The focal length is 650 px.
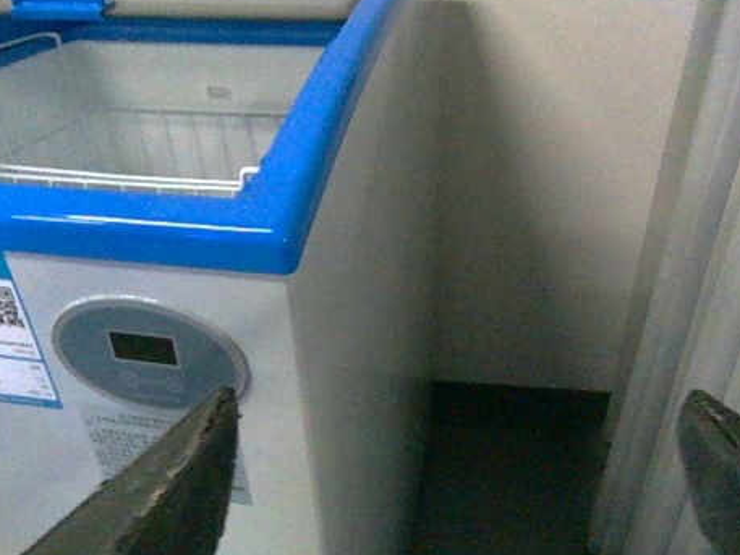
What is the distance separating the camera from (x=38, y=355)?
37.4cm

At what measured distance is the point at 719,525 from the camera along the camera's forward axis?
0.086 m

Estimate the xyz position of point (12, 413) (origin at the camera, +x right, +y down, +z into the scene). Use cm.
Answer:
(-22.1, 8.4, 40.8)

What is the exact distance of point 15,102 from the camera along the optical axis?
0.745m

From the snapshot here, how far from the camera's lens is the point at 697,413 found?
3.65 inches

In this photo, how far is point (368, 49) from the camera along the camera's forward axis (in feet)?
1.410

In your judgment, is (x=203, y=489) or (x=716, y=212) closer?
(x=203, y=489)

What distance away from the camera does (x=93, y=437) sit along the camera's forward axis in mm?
403

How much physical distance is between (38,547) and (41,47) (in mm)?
847

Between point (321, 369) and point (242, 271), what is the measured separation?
0.297ft

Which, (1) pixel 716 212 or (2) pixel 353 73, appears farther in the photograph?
(1) pixel 716 212

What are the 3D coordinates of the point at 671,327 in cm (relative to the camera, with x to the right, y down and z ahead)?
(34.0, 5.7, 71.2)

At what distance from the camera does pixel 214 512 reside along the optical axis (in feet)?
0.300

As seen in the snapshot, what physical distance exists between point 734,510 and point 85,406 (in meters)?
0.378

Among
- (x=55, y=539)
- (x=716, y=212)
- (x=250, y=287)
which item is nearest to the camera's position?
(x=55, y=539)

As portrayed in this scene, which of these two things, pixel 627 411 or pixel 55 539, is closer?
pixel 55 539

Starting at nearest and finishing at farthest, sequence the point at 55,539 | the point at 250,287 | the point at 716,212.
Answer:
the point at 55,539
the point at 250,287
the point at 716,212

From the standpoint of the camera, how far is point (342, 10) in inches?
20.04

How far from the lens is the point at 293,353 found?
330mm

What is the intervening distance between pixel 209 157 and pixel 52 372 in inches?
21.32

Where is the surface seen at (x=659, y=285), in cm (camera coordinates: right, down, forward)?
(33.9, 1.0, 73.7)

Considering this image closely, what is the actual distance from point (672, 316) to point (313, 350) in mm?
511

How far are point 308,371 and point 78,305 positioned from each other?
12.6 centimetres
